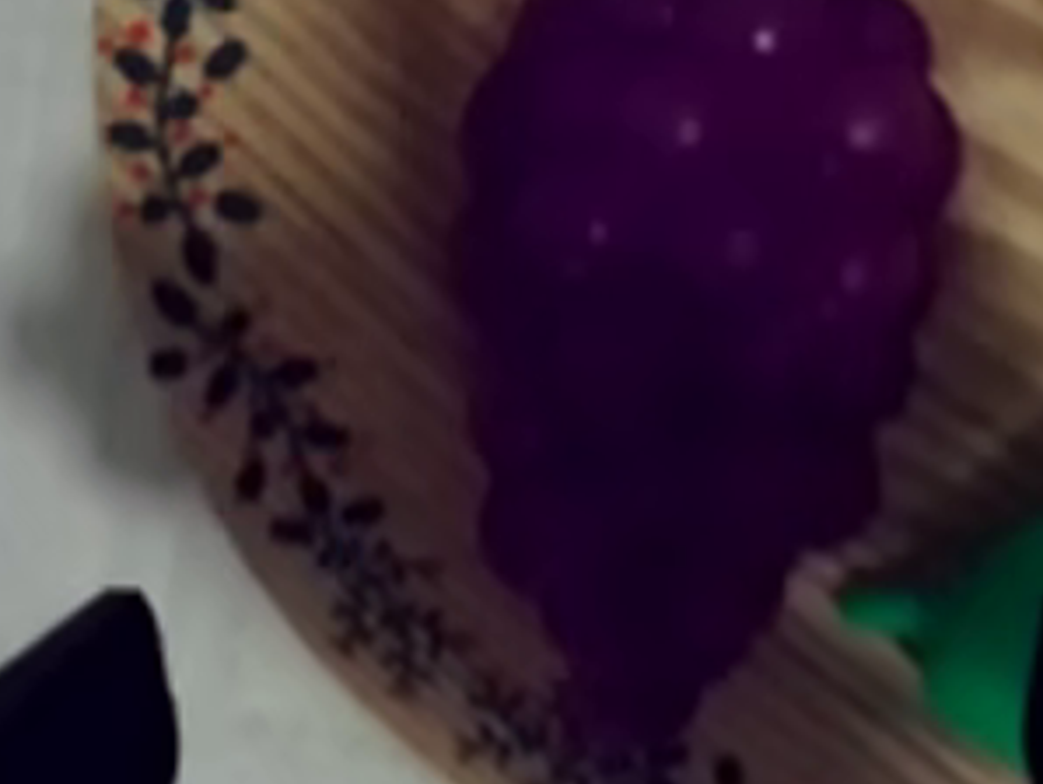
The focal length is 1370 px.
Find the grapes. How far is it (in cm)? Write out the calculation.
Location: (701, 302)
Endpoints: (462, 295), (939, 251)
Size in the image = √((939 − 462)² + (295 − 251)²) = 479 px
Real size ≈ 5.9 cm
Depth = focal length × real size ÷ size in the image = 1370 × 5.9 ÷ 479 = 16.9 cm
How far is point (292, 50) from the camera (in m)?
0.192
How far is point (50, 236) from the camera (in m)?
0.208
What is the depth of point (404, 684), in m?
0.208
